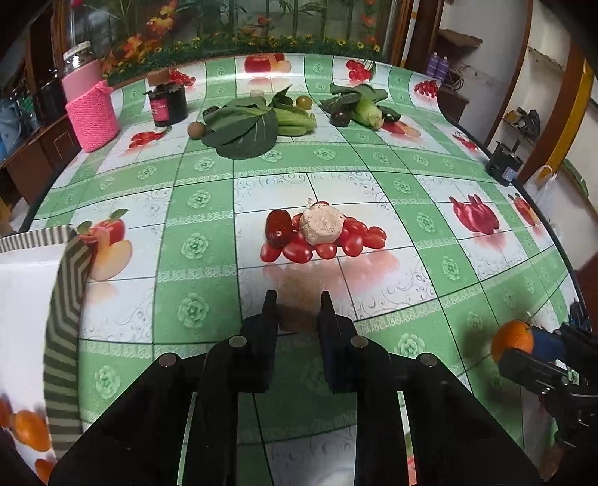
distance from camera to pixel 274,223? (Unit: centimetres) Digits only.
15.3
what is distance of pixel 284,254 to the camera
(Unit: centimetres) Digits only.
15.7
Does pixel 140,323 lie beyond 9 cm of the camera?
Yes
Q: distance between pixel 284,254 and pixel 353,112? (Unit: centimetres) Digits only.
26.1
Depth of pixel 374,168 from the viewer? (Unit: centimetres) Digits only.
23.2
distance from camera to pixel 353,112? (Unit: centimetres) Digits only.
29.4
